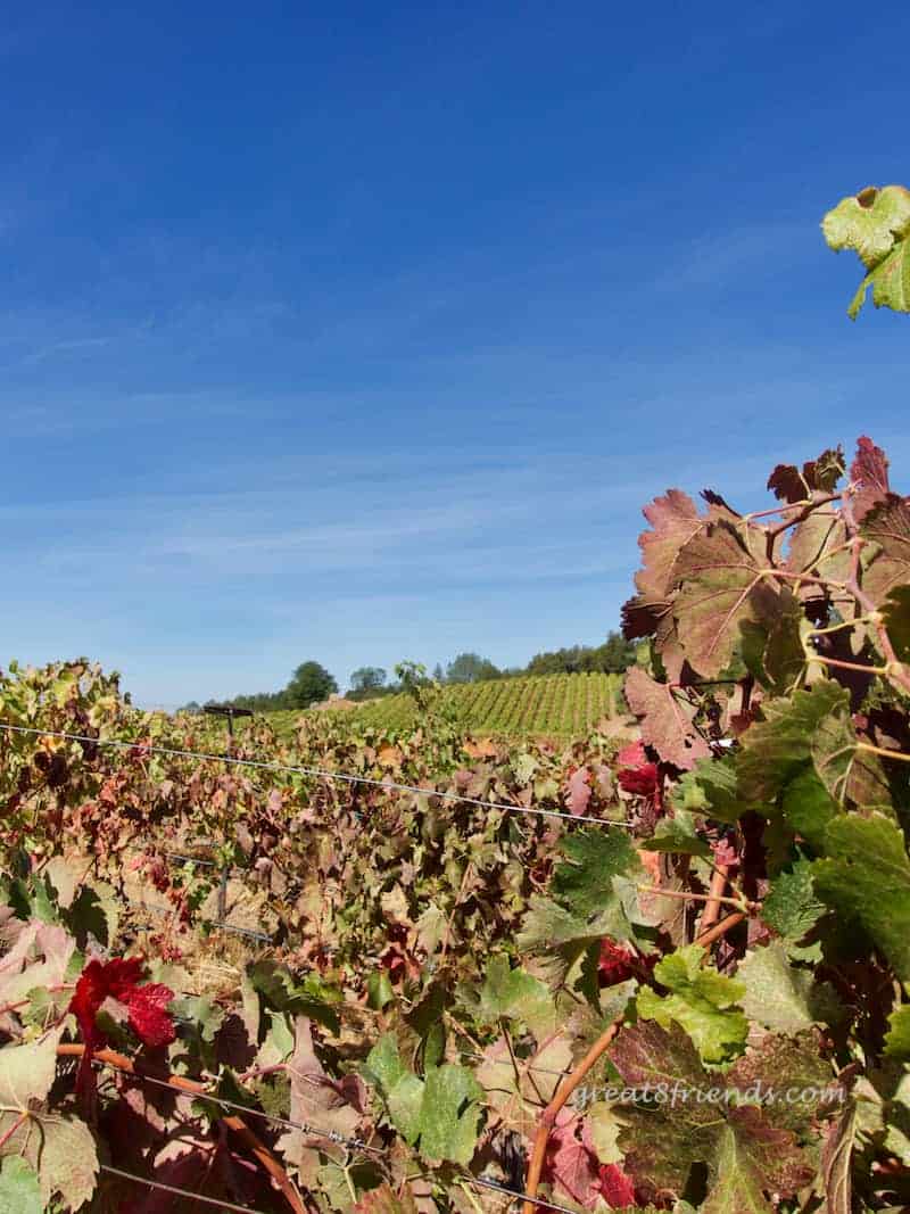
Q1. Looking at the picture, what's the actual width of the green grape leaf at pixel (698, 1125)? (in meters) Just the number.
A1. 0.115

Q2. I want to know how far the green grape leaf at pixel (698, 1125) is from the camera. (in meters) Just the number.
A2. 1.097

